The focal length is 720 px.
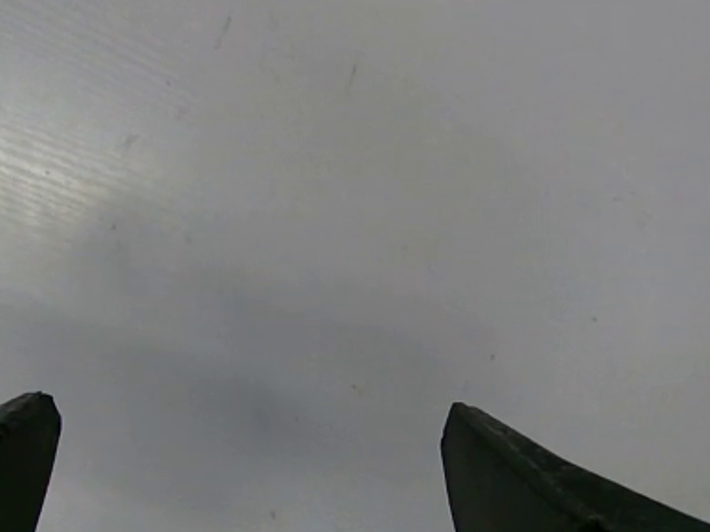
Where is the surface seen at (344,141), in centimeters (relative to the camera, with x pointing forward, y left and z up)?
(35.3, 0.6, 5.9)

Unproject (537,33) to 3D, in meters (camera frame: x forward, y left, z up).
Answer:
(0.383, -0.090, 0.115)

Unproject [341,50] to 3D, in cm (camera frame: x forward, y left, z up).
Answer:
(35.0, 0.7, 10.1)

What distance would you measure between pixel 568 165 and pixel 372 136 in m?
0.109

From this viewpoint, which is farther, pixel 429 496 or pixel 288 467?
pixel 429 496

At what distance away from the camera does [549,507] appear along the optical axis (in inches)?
3.67

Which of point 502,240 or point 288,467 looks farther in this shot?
point 502,240

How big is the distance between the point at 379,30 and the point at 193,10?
0.089 metres

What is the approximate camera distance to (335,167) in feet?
1.155

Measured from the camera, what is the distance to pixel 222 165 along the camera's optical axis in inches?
13.15

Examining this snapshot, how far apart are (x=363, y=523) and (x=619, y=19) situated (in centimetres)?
29.3

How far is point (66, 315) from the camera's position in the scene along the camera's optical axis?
1.028 feet

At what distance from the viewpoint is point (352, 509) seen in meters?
0.365

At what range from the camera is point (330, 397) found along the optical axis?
358 millimetres

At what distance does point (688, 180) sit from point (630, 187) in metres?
0.037

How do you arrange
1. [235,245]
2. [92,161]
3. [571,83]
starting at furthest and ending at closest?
[571,83] > [235,245] > [92,161]

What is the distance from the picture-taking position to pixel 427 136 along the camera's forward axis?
367mm

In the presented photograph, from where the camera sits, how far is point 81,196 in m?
0.313

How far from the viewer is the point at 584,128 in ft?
1.297

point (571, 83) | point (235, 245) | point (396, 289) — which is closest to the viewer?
point (235, 245)

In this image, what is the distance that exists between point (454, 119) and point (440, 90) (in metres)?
0.016

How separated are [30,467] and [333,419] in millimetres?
240

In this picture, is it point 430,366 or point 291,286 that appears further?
point 430,366
